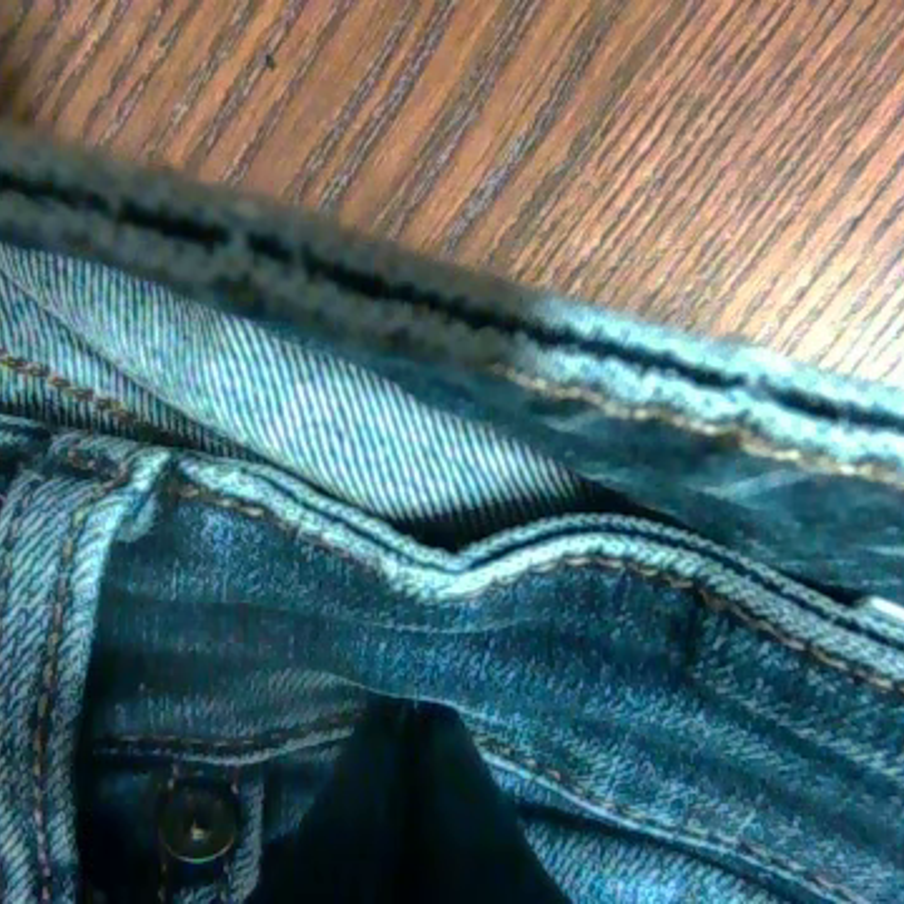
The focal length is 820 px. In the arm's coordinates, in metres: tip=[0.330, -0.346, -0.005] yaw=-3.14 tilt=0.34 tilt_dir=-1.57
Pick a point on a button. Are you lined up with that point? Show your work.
Button: at (199, 819)
Where the gripper would land: (405, 728)
Error right in the picture ≈ -0.026 m
Error up in the picture ≈ -0.012 m
Picture right, in the arm's axes = (cos(yaw), sin(yaw)) = (cos(-3.14), sin(-3.14)) = (-1.000, -0.002)
Picture up, in the arm's axes = (-sin(yaw), cos(yaw)) = (0.002, -1.000)
Move = error right × picture right + error up × picture up = -0.026 × (-1.000, -0.002) + (-0.012) × (0.002, -1.000) = (0.026, 0.012) m
New position = tip + move = (0.330, -0.346) + (0.026, 0.012) = (0.356, -0.334) m
Length of the move = √(0.026² + 0.012²) = 0.029 m
Lined up (within 0.02 m)? 0.029 ≥ 0.02, so no
